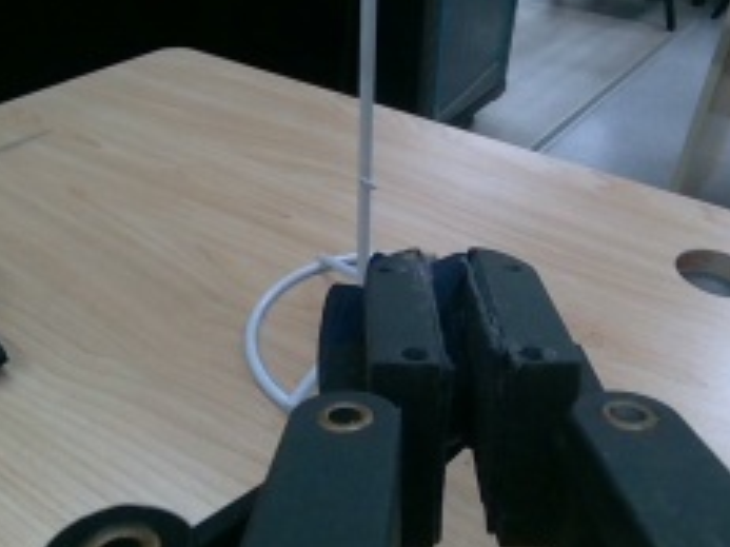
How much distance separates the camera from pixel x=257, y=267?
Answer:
15.7in
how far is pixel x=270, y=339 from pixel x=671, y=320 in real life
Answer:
8.5in
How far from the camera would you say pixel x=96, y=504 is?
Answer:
10.7in
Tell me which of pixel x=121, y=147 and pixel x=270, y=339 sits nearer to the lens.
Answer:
pixel x=270, y=339
